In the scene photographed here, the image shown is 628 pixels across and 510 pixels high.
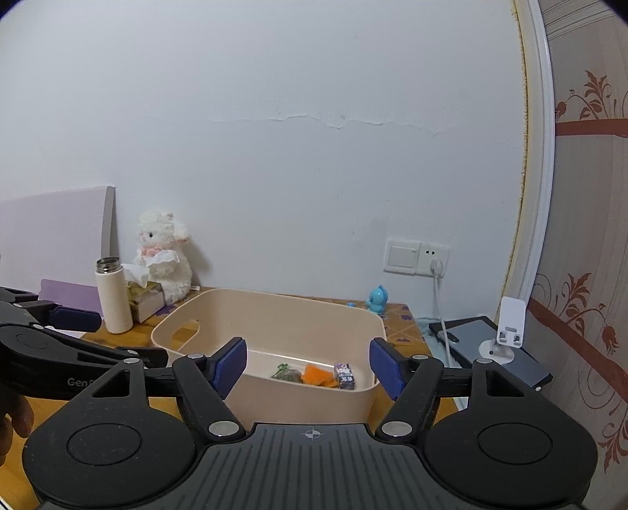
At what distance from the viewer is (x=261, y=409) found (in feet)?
1.02

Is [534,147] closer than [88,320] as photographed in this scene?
No

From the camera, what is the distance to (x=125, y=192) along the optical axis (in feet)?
2.30

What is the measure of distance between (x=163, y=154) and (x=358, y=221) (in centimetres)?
55.7

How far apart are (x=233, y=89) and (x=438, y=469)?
792 mm

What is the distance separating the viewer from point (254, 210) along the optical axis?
0.72m

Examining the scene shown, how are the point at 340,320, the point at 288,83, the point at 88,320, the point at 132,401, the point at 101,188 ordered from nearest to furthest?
the point at 132,401, the point at 88,320, the point at 340,320, the point at 288,83, the point at 101,188

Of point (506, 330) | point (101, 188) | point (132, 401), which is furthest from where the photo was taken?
point (101, 188)

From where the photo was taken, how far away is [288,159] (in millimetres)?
675

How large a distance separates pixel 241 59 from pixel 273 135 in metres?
0.24

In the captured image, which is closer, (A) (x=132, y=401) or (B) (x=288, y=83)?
(A) (x=132, y=401)

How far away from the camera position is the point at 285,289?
0.79 meters

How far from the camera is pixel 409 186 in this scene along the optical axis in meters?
0.69

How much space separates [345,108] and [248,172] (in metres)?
0.29

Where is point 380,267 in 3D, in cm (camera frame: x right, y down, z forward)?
(17.8, -2.3, 76.2)

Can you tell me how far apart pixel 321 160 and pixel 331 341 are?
434 millimetres

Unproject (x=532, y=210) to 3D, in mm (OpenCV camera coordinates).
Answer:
(637, -190, 661)

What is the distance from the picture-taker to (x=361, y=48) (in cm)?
56.3

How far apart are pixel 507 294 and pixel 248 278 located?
78.0 cm

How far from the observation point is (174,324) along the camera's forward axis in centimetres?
39.6

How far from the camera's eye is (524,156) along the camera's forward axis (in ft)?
2.07

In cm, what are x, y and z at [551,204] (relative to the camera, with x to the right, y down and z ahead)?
(67.6, -20.2, 60.9)
